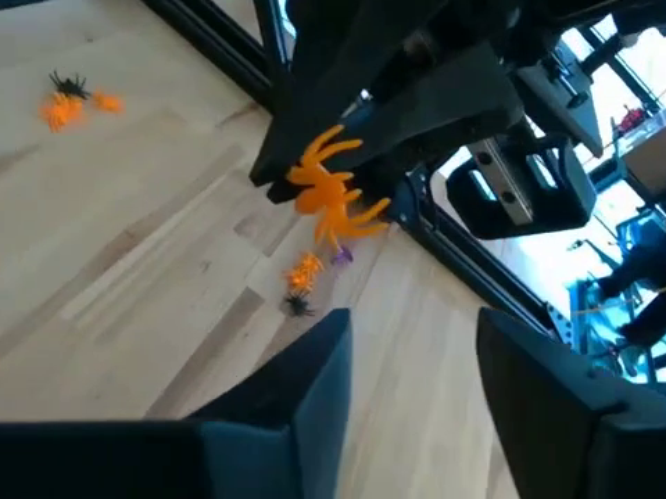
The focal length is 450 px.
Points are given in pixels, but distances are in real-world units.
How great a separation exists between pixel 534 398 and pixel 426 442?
0.393 m

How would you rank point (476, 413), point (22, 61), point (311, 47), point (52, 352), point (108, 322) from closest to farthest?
point (311, 47) < point (52, 352) < point (108, 322) < point (22, 61) < point (476, 413)

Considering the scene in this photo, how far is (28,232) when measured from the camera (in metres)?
0.338

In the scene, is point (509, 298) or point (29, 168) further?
point (509, 298)

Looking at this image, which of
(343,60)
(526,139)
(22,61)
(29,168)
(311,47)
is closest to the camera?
(343,60)

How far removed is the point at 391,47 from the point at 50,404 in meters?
0.293

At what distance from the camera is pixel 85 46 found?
1.489 feet

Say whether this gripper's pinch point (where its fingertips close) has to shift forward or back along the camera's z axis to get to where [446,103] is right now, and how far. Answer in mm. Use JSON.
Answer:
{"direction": "forward", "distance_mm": 27}

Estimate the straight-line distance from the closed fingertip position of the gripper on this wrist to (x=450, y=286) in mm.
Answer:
488

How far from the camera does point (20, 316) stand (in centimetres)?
30.8

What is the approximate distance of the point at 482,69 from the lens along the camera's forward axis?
13.2 centimetres

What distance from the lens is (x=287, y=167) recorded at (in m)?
0.114

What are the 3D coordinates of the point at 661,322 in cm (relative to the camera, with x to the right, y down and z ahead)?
(193.1, 43.0, 245.1)

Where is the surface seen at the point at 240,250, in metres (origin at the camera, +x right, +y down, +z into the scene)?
(-0.084, 0.001, 0.428)

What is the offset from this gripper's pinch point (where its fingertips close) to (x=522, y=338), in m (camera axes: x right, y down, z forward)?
(0.014, -0.001, -0.025)

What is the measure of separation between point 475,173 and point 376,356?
289 mm

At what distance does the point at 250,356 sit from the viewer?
0.377 m

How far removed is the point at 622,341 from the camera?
2609 millimetres

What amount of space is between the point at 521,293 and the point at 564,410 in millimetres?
627

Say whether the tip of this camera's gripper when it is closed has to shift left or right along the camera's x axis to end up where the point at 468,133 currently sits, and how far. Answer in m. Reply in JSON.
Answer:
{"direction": "right", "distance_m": 0.024}

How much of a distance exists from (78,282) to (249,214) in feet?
0.540

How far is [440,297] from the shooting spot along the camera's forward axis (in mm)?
554

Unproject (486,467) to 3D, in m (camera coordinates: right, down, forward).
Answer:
(0.159, 0.226, 0.449)

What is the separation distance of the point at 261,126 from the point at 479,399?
0.402 metres

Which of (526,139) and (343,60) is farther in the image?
(526,139)

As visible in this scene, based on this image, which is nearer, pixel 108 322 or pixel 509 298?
pixel 108 322

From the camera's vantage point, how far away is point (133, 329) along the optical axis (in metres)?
0.341
